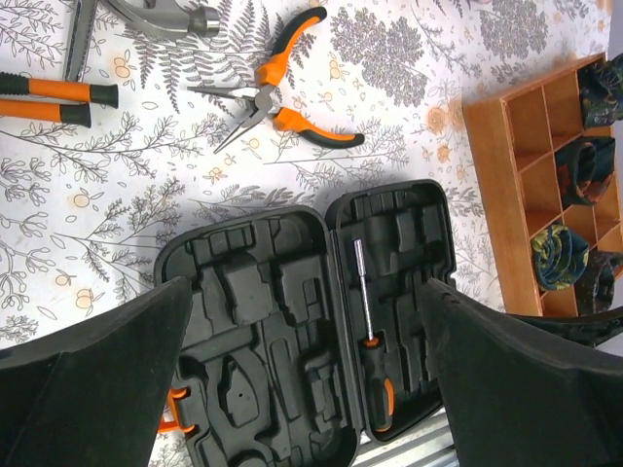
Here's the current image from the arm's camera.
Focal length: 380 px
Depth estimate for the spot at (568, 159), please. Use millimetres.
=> 471
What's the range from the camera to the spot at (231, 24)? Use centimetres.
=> 30
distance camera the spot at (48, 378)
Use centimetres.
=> 7
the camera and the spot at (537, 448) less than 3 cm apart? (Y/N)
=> N
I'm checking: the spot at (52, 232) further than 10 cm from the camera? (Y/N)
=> Y
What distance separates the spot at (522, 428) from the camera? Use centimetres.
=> 8
